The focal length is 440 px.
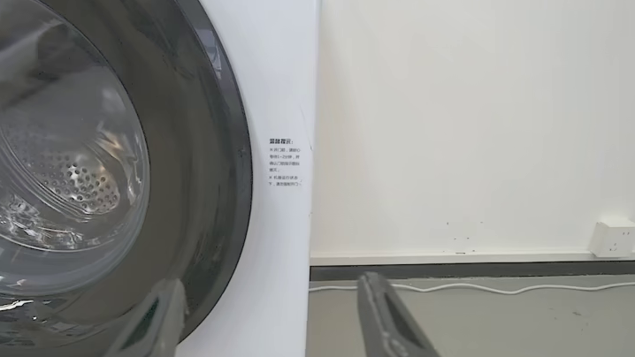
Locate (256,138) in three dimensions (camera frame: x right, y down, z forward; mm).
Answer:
(-53, -34, 375)

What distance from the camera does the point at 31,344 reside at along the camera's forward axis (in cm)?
38.9

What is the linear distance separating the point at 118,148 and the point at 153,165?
0.08 m

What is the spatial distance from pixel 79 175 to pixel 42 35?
0.436 ft

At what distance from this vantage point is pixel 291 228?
0.41 meters

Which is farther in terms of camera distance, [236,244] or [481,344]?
[481,344]

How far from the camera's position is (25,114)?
386 millimetres

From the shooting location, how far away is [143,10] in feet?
1.02

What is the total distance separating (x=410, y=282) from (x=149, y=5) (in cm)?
85.0

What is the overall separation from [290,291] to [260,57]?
223mm

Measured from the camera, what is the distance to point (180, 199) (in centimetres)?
36.0

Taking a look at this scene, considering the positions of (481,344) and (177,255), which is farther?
(481,344)

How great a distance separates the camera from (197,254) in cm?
37.2

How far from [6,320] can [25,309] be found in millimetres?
23

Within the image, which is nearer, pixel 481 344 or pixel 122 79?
pixel 122 79

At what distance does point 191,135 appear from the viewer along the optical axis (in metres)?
0.34

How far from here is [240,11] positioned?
34.5 cm

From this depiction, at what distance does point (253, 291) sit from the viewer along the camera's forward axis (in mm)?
423

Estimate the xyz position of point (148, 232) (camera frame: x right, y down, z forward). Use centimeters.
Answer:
(-15.1, 4.9, 37.0)

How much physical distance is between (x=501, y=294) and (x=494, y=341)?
0.17 m

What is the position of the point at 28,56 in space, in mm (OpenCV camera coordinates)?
(-257, -111, 364)
